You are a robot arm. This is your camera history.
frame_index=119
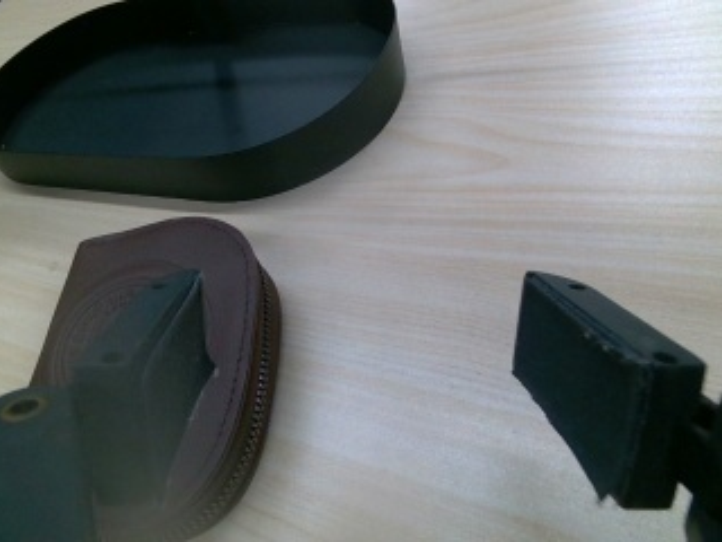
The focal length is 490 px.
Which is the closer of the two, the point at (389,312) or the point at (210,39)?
point at (389,312)
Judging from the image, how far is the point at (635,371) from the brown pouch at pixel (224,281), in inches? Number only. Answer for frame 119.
5.0
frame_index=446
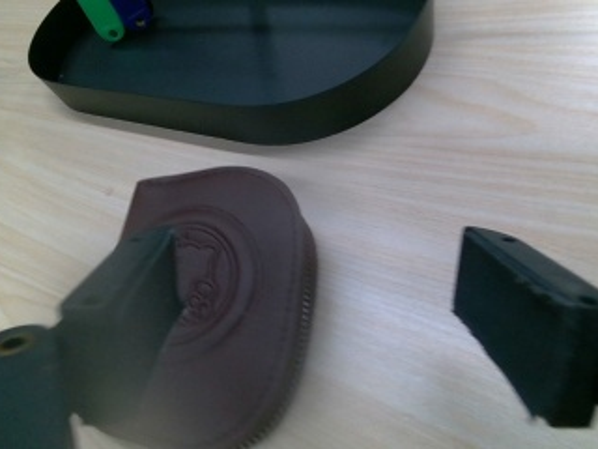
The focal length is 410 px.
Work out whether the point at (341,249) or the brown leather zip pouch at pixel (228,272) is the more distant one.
point at (341,249)
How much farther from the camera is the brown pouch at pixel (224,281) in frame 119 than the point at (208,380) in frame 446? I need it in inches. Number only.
1.2
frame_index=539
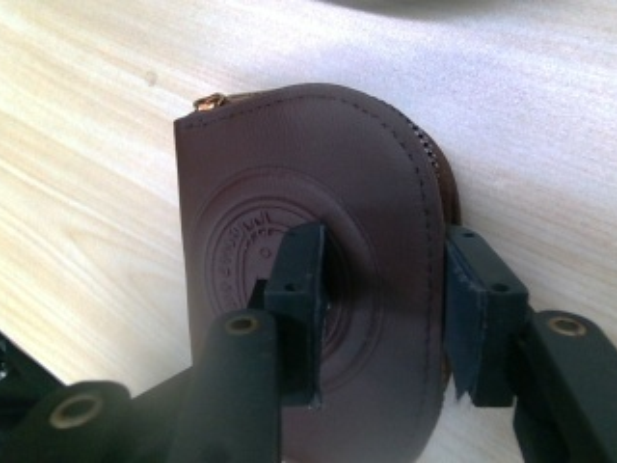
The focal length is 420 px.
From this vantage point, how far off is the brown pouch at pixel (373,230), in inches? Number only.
3.5
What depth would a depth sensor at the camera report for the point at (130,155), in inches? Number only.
7.0
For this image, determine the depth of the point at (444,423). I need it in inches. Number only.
5.2
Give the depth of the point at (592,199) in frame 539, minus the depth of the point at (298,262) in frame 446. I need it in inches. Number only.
-1.6
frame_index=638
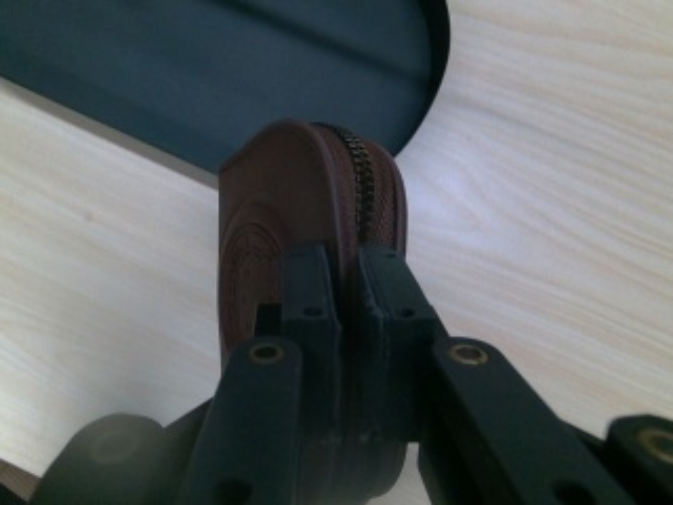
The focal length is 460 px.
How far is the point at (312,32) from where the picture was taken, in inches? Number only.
9.9
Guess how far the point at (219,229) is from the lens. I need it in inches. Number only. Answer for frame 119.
6.9
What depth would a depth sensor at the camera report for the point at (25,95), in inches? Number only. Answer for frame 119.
13.5
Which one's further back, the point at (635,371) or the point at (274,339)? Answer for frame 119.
point at (274,339)
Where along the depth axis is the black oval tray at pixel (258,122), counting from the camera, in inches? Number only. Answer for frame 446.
8.0
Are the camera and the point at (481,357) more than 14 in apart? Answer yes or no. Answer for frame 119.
no
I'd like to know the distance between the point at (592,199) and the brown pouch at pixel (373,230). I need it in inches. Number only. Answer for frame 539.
2.6
